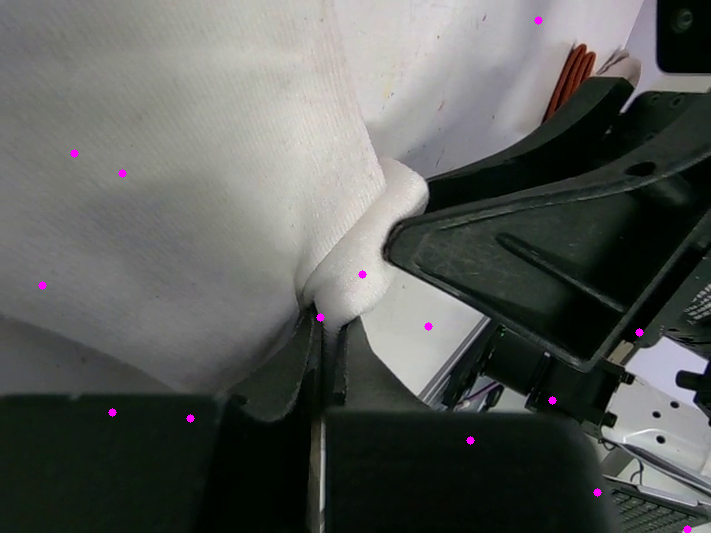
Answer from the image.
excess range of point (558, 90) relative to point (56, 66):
0.259 meters.
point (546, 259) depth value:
0.136 meters.
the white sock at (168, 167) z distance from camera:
0.085 meters.
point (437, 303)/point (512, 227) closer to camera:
Point (512, 227).
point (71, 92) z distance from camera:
0.070 meters.
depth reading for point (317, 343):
0.111 meters.
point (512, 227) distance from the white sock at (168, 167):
0.097 meters.
